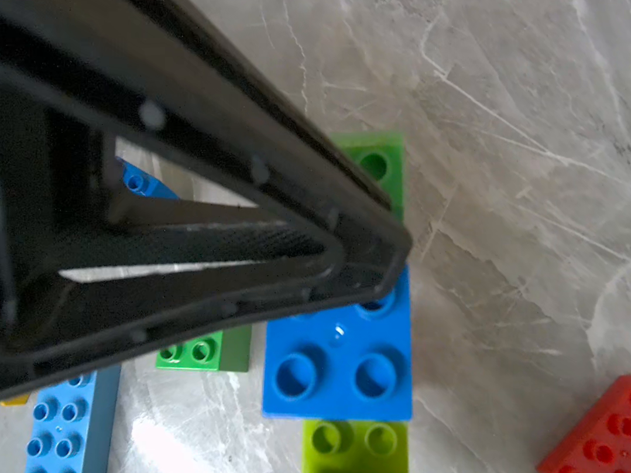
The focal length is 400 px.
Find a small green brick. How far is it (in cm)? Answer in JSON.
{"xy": [221, 351], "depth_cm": 18.7}
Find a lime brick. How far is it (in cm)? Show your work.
Position in the image: (346, 448)
Opposite edges: (303, 448), (407, 451)
Size in the image = √((407 − 303)² + (451 − 448)²) = 104 px
Real size ≈ 2.8 cm
Distance from the camera = focal length × real size / size in the image = 400 × 2.8 / 104 = 10.8 cm
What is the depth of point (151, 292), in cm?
6.9
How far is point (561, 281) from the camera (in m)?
0.215
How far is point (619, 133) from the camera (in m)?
0.231
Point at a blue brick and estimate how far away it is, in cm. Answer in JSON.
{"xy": [73, 412], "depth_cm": 20.6}
